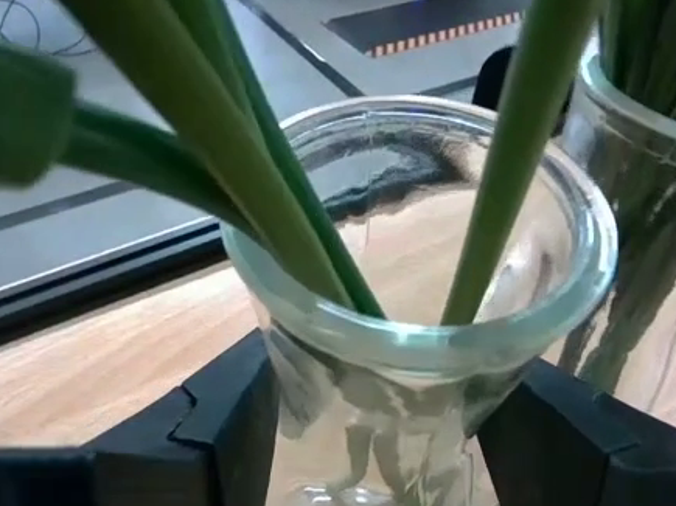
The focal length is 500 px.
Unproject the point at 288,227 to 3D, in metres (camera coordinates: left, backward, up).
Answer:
(0.006, -0.063, 0.003)

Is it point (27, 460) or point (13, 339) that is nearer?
point (27, 460)

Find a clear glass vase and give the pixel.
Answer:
[459, 214]

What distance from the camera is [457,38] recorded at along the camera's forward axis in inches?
102.81

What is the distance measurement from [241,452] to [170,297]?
0.173m

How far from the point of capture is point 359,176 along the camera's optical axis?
0.331 feet

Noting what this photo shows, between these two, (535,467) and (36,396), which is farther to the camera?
(36,396)

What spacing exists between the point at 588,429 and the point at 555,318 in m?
0.017

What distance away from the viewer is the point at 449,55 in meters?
2.477

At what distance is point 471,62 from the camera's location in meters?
2.432

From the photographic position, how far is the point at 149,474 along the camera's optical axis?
0.142ft

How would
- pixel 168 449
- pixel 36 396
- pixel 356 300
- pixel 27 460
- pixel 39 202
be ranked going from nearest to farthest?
pixel 27 460, pixel 168 449, pixel 356 300, pixel 36 396, pixel 39 202

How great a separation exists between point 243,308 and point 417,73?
7.658ft

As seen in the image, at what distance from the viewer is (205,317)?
0.731ft

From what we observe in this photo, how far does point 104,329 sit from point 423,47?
2607mm

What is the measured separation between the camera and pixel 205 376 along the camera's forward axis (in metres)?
0.078

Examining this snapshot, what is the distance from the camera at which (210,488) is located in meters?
0.059

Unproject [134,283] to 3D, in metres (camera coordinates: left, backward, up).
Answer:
(0.099, -0.243, -0.015)
